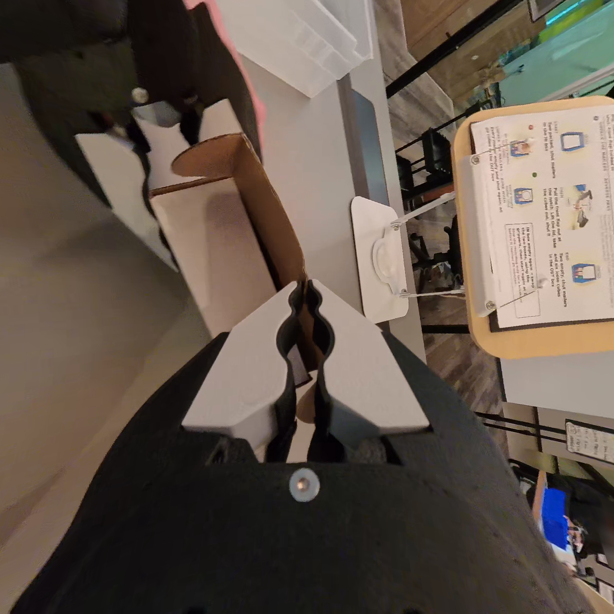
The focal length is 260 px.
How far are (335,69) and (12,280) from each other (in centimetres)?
41.7

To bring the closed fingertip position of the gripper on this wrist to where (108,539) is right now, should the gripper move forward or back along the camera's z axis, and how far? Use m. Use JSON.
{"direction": "back", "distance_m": 0.110}

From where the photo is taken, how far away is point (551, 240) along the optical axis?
0.348 metres

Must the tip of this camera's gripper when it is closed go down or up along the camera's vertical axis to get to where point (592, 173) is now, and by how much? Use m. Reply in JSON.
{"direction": "up", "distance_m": 0.163}

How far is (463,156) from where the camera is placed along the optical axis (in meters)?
0.355

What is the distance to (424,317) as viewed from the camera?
2.398 m

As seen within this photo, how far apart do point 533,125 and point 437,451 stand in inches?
19.16

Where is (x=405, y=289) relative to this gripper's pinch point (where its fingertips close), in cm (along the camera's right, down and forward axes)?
(20.7, -2.3, 39.1)

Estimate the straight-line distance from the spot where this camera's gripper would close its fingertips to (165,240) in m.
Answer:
0.115

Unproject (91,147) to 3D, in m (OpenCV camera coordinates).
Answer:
(-0.114, -0.085, 0.137)

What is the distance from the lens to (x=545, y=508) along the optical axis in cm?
179.3

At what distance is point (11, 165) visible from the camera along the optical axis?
177 millimetres

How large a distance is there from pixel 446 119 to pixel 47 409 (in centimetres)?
439.3

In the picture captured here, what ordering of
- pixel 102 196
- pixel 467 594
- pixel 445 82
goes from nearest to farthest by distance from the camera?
1. pixel 467 594
2. pixel 102 196
3. pixel 445 82

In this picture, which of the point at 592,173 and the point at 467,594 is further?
the point at 592,173

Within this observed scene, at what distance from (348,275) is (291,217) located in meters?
0.136

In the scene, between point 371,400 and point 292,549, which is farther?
point 371,400

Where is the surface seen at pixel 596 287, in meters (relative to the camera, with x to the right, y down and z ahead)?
(0.387, -0.025, 0.344)

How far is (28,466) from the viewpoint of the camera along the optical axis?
0.563 ft

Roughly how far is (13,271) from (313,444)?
334 mm

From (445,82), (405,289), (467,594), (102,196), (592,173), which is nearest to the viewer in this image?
(467,594)

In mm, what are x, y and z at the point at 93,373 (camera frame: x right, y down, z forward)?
(-164, 51, 198)

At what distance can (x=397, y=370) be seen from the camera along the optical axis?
7.9 cm

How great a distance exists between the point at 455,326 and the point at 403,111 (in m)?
2.044

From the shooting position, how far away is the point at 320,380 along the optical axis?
0.076 m

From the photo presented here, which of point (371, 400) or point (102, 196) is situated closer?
point (371, 400)

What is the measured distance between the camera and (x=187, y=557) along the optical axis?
41 mm
